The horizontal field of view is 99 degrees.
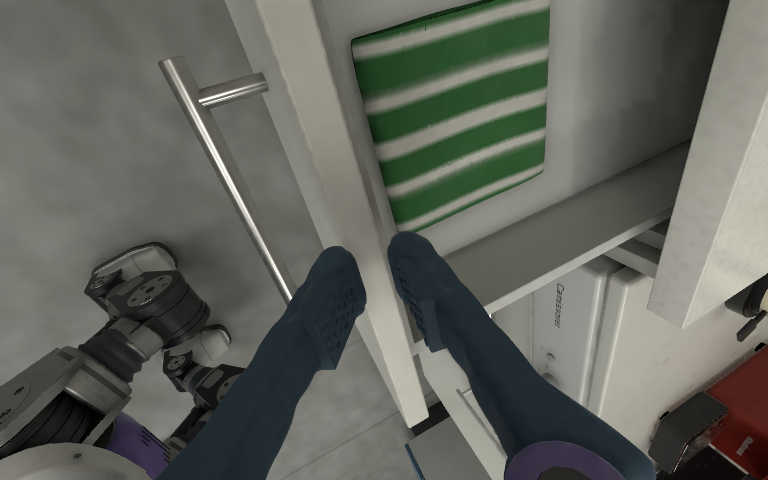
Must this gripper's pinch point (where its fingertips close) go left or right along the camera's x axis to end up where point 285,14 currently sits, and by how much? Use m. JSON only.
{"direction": "left", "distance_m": 0.029}

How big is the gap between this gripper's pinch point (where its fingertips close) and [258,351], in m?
0.057

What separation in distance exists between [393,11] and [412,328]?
0.746ft

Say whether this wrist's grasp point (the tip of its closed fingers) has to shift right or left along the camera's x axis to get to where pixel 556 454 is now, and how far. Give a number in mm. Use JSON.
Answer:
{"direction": "right", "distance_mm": 30}

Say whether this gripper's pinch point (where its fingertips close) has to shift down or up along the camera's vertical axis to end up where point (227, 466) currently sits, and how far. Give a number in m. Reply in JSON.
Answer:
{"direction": "down", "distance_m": 0.034}

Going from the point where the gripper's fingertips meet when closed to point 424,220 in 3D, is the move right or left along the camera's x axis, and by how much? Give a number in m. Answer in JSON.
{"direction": "right", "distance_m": 0.038}

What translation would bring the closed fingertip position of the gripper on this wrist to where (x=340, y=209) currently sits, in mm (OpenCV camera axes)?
(-16, -26, 10)

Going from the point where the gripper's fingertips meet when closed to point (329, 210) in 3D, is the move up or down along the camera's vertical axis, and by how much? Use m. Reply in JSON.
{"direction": "up", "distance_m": 0.025}

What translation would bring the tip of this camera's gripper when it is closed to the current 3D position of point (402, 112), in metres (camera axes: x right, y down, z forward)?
(0.016, -0.105, 0.105)

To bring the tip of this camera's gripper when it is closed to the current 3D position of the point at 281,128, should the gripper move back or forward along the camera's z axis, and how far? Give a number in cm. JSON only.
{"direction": "forward", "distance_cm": 6.8}

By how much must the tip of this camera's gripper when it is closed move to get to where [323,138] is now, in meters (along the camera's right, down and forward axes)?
(-0.021, -0.052, -0.006)

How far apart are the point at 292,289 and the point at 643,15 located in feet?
1.289

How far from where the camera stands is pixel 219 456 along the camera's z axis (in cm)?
6.7

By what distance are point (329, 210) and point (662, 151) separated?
45.4cm

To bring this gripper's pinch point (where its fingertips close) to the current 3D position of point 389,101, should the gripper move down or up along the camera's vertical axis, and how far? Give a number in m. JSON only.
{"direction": "up", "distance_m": 0.110}

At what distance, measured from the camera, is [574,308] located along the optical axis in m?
0.414

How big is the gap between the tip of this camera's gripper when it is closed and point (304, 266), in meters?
1.049

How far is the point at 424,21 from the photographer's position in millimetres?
219

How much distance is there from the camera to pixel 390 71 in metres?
0.223

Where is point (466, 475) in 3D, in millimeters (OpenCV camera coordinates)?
(380, 1084, 1515)
